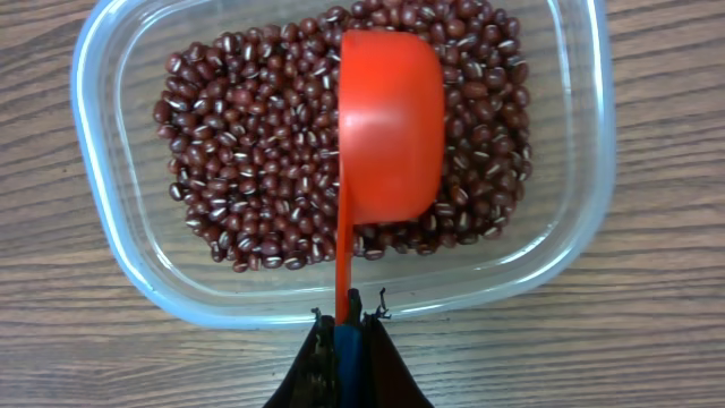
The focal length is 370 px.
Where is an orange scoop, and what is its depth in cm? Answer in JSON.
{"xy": [391, 74], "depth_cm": 9.7}
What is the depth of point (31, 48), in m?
0.19
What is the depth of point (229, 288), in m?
0.20
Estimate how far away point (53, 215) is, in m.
0.20
